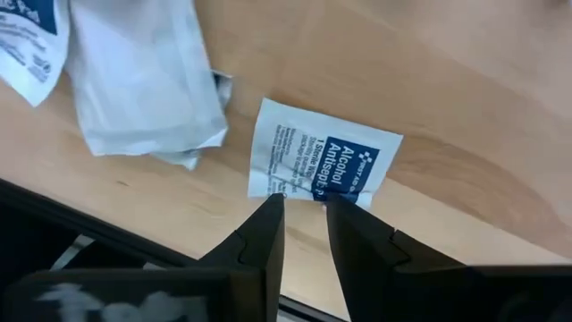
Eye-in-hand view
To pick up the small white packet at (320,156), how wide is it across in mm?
51 millimetres

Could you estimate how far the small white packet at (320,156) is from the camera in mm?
107 millimetres

